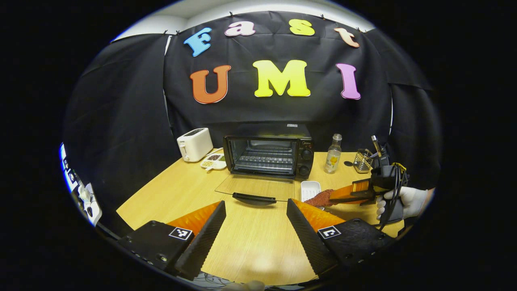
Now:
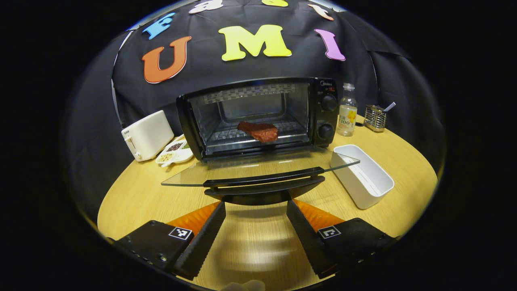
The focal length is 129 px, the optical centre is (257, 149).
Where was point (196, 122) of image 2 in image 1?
[232, 152]
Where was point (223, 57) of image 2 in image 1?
[256, 93]
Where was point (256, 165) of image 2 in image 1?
[260, 181]
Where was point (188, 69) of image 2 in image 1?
[229, 98]
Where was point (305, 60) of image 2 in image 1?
[322, 100]
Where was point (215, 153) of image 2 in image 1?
[239, 169]
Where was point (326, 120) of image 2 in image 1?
[304, 164]
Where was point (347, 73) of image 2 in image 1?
[362, 110]
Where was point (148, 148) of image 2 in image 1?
[196, 155]
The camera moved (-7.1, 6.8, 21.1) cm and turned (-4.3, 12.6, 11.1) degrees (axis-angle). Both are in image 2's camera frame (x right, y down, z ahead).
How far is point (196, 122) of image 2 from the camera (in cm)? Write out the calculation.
Same point in image 1: (232, 152)
Lens distortion: too large to triangulate
Depth ~ 24.7 cm
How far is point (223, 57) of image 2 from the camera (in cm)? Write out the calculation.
Same point in image 1: (256, 93)
Lens distortion: too large to triangulate
Depth ~ 41.1 cm
